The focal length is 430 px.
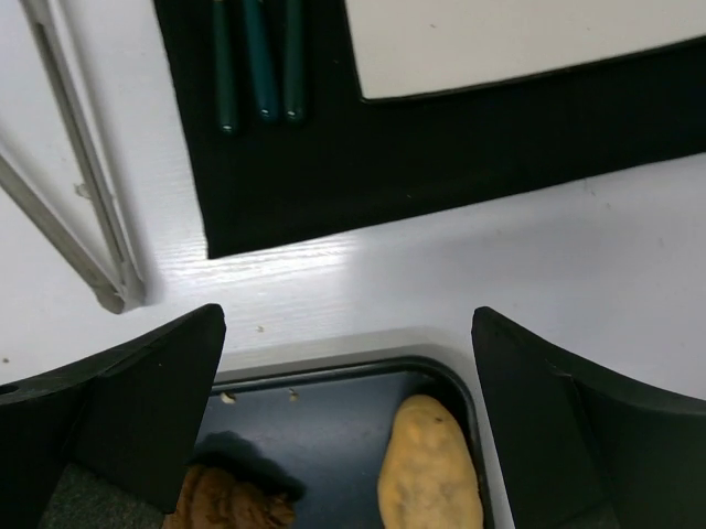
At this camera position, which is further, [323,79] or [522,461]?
[323,79]

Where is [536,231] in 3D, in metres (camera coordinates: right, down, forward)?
(0.105, -0.018, 0.260)

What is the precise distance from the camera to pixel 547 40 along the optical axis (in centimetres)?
22.9

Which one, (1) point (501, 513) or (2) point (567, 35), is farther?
(1) point (501, 513)

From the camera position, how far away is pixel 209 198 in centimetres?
27.4

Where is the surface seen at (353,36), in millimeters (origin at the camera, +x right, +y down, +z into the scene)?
(-5, -126, 241)

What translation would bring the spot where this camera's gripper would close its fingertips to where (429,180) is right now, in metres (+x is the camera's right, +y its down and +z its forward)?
(0.045, -0.066, 0.102)

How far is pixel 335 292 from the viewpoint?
280 millimetres

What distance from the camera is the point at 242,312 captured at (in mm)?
290

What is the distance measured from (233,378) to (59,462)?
0.231 m

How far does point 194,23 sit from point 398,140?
0.491ft

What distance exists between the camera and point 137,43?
0.924 feet

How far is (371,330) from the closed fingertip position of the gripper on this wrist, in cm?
13.3

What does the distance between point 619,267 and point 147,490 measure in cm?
26.1

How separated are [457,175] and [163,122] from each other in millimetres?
195

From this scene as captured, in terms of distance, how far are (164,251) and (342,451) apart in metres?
0.180

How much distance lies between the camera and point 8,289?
1.025 feet

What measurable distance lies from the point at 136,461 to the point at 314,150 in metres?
0.201

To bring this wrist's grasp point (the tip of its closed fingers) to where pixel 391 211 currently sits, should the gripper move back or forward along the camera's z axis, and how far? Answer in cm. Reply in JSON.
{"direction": "forward", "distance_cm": 11.1}

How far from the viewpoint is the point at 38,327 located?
12.29 inches

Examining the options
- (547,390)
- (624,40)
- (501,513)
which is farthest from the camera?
(501,513)

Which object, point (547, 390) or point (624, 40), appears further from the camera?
point (624, 40)

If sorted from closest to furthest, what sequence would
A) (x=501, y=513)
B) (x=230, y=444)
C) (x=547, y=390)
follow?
(x=547, y=390) < (x=501, y=513) < (x=230, y=444)

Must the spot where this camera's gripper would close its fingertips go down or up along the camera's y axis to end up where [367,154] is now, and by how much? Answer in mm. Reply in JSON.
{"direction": "up", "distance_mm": 82}

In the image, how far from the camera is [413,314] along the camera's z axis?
10.82 inches

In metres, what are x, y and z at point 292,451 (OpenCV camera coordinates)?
(-0.048, 0.129, 0.293)

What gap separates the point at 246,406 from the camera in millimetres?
295
